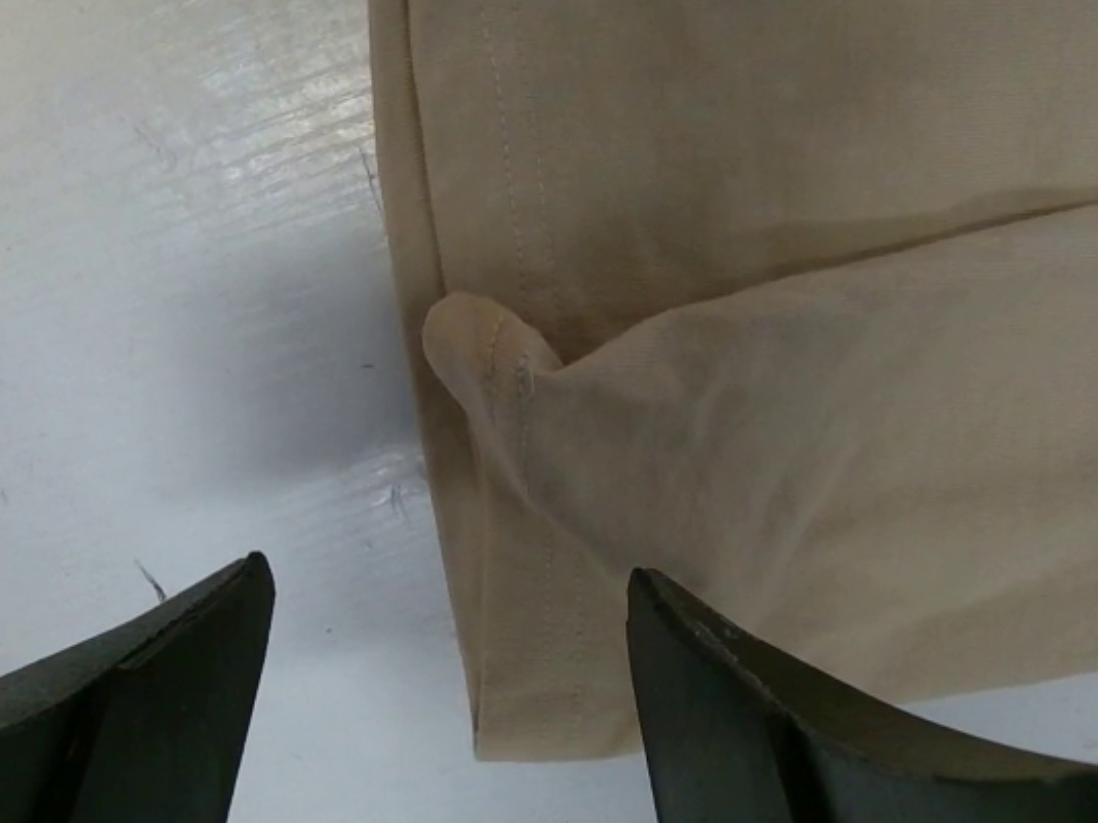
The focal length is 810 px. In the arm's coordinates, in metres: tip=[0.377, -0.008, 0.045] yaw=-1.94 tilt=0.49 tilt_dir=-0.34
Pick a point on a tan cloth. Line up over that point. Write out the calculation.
Tan cloth: pixel (602, 159)
Going straight down, the gripper lands at: (456, 511)
Offset right in the picture ≈ 0.027 m
Offset up in the picture ≈ 0.074 m
Picture right, in the arm's axes = (cos(yaw), sin(yaw)) = (cos(-1.94), sin(-1.94)) = (-0.361, -0.933)
Picture up, in the arm's axes = (-sin(yaw), cos(yaw)) = (0.933, -0.361)
Move = offset right · picture right + offset up · picture up = 0.027 · (-0.361, -0.933) + 0.074 · (0.933, -0.361) = (0.059, -0.052) m
Goal = tip + move = (0.377, -0.008) + (0.059, -0.052) = (0.436, -0.060) m
Length of the move = √(0.059² + (-0.052)²) = 0.079 m
Lined up before moving (within 0.02 m)? 0.079 ≥ 0.02, so no
